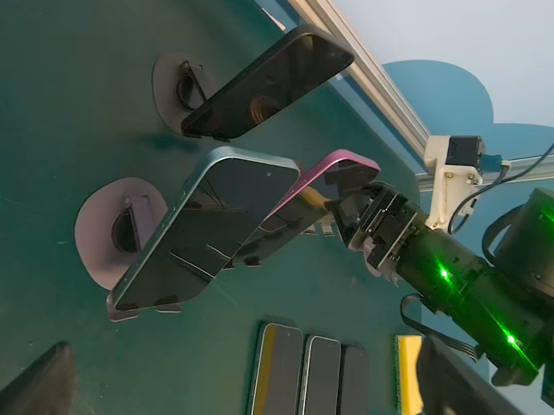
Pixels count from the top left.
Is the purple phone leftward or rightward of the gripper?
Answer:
right
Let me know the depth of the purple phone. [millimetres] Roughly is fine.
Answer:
approx. 235mm
